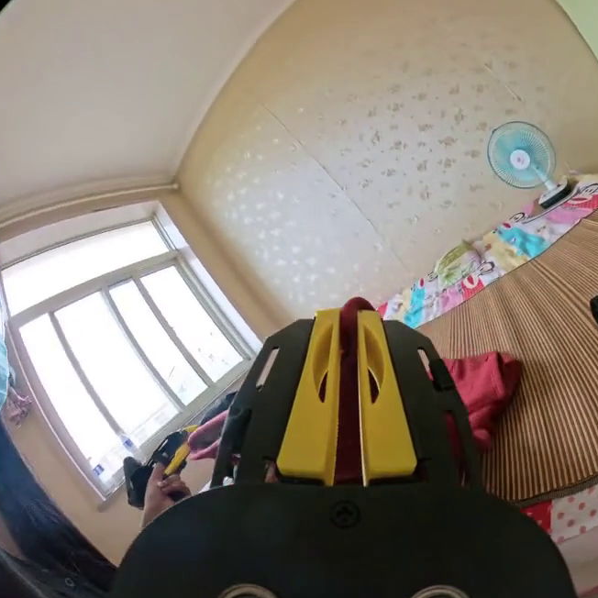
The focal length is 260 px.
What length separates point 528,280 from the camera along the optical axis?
84.1 cm

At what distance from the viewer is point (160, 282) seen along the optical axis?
263.7cm

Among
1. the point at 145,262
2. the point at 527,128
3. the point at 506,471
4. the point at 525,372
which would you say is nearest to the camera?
the point at 506,471

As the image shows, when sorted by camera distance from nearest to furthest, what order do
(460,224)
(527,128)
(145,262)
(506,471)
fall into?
(506,471) → (527,128) → (460,224) → (145,262)

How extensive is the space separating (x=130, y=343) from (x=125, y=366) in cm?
22.1

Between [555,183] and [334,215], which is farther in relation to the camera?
[334,215]

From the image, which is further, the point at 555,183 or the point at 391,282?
the point at 391,282

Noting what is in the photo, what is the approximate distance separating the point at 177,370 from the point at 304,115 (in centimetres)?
259.6

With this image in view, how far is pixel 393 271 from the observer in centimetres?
225.9

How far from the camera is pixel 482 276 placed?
1274 millimetres

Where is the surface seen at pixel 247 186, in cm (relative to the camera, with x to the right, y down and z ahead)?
(-55.4, -114.5, 252.2)

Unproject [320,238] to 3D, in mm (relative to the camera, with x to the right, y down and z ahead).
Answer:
(198, -586, 2445)

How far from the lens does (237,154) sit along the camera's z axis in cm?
241.5

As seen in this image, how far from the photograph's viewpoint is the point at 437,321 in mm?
1287

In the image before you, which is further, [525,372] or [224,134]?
[224,134]

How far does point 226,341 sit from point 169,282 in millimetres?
917

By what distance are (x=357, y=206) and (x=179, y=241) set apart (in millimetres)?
2027

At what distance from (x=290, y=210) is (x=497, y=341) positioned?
2.137 meters

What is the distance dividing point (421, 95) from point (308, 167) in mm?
1150

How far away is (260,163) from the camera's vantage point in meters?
2.351

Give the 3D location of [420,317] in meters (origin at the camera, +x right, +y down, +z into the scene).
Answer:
(0.779, 0.116, 1.534)

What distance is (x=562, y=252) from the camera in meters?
0.746

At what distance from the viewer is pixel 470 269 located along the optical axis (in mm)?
1459
